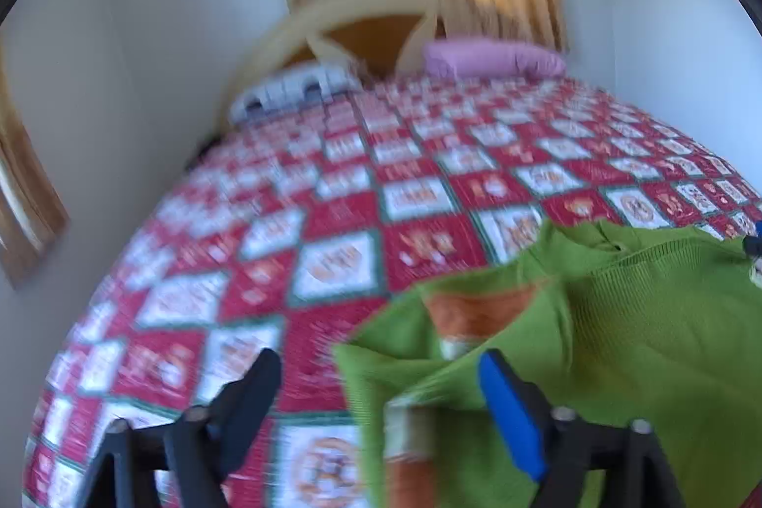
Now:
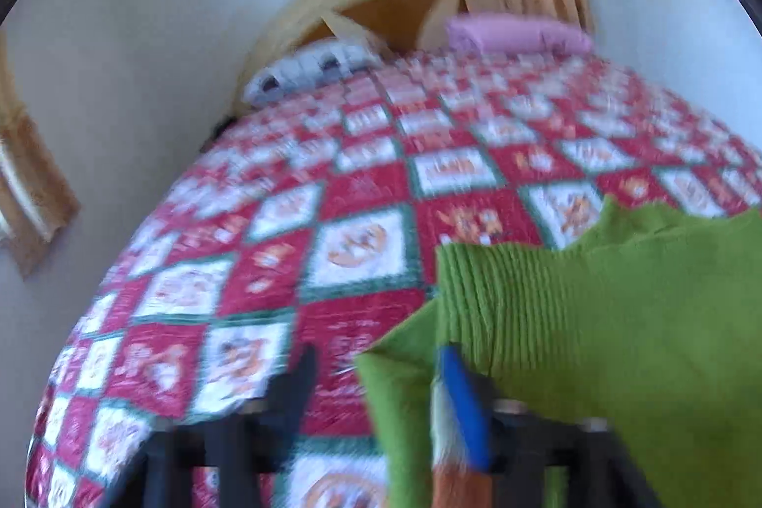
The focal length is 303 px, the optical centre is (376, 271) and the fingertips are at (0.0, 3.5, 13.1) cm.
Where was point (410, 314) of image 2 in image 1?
[376, 316]
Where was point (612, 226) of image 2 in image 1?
[547, 245]
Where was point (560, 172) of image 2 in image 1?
[509, 197]
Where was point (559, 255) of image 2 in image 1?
[495, 270]
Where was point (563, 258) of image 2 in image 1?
[499, 272]
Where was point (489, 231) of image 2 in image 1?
[442, 251]
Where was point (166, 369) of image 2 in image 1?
[170, 368]
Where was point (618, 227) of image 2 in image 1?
[552, 245]
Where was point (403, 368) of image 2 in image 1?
[369, 355]
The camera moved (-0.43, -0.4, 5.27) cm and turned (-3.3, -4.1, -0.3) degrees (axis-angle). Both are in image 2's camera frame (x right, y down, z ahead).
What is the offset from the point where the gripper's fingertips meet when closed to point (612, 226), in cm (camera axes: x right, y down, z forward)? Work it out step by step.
In image 1: (547, 245)
Lens distortion: too large to triangulate
Estimated depth ≈ 16.4 cm
Right of the camera ≈ 16.7 cm
Down from the camera ≈ -3.2 cm
Offset = (right, down, depth) − fingertips = (16.7, -3.2, 16.4) − (0.0, 3.5, 13.1) = (16.7, -6.7, 3.3) cm
Is that point where the fingertips would close? no
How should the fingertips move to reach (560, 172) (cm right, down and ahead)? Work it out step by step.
In image 1: (509, 197)
Lens distortion: too large to triangulate
Estimated depth ≈ 25.5 cm
Right of the camera ≈ 18.7 cm
Down from the camera ≈ -10.1 cm
Offset = (right, down, depth) − fingertips = (18.7, -10.1, 25.5) − (0.0, 3.5, 13.1) = (18.7, -13.6, 12.4) cm
Is that point where the fingertips would close? no
